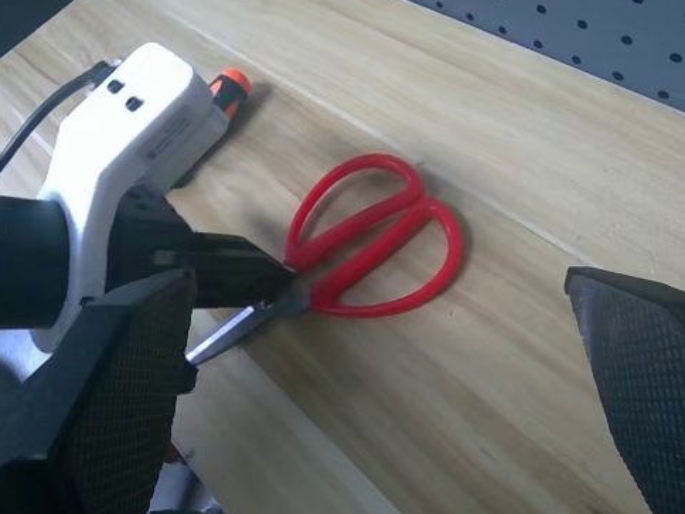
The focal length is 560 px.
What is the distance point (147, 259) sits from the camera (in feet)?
0.664

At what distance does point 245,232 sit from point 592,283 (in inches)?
9.93

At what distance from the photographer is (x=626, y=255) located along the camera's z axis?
10.61 inches

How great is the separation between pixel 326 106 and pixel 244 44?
0.099 metres

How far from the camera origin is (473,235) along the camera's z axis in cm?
29.3

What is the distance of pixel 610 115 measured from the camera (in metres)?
0.309

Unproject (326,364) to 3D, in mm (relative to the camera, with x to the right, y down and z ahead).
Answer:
(-8, 53, 281)

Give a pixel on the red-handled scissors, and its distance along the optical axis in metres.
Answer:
(365,240), 0.307 metres

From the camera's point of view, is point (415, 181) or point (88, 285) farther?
point (415, 181)

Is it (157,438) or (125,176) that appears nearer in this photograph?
(157,438)

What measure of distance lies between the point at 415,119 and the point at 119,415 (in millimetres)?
296

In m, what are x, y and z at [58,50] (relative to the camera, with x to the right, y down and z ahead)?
(-0.246, -0.179, 0.466)

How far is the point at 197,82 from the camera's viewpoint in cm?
18.6

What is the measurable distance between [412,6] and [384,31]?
1.18 inches

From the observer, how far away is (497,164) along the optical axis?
310mm

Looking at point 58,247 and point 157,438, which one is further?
point 58,247

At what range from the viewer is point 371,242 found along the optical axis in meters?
0.305

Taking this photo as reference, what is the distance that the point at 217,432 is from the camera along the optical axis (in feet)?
0.913
